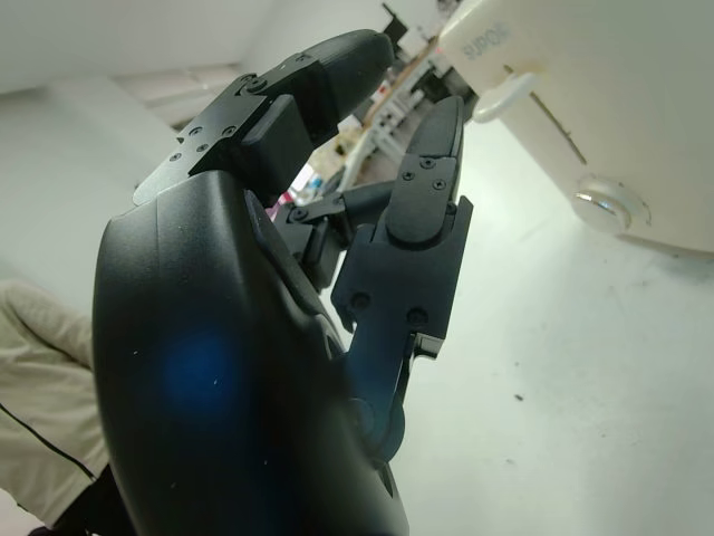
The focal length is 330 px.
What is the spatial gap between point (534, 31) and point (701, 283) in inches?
5.20

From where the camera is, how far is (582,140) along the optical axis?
0.147m

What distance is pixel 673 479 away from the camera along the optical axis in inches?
4.35

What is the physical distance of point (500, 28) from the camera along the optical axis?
13.0 centimetres

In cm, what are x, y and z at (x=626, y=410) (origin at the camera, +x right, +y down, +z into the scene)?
(11.6, 6.3, 13.7)

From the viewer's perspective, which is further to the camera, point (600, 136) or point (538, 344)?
point (538, 344)

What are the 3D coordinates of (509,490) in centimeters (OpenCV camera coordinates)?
(7.4, 10.7, 15.2)

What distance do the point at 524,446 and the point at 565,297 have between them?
89mm

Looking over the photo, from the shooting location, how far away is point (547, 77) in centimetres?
13.3

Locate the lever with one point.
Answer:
(504, 94)

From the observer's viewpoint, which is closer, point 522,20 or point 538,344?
point 522,20

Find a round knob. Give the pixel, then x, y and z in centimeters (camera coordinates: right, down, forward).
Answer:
(607, 203), at (12.2, -2.6, 15.5)

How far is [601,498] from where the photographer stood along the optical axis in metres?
0.123

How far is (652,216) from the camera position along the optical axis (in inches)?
5.91

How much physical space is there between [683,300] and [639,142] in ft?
0.251

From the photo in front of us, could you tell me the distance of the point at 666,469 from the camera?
0.373 ft

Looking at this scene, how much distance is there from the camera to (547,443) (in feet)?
0.500

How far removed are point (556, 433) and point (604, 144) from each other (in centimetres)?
13.0
